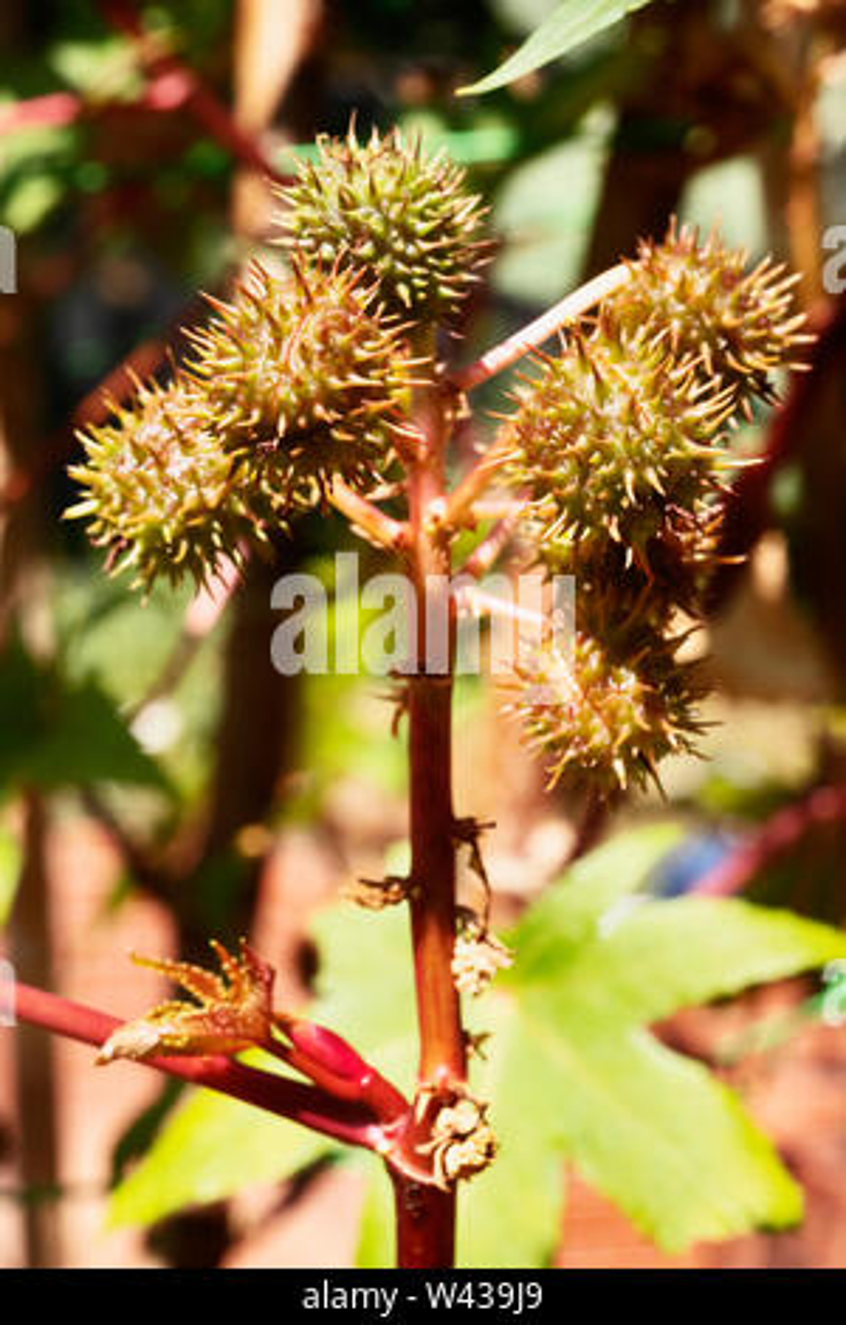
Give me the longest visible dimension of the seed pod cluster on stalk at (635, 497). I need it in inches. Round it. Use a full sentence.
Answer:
The object referred to as the seed pod cluster on stalk at (635, 497) is roughly 3 inches long.
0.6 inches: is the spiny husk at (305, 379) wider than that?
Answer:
Yep
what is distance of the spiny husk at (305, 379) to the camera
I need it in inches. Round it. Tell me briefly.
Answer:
The depth of the spiny husk at (305, 379) is 10 inches.
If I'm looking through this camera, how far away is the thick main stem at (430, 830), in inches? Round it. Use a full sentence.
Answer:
The estimated depth of the thick main stem at (430, 830) from the camera is 11 inches.
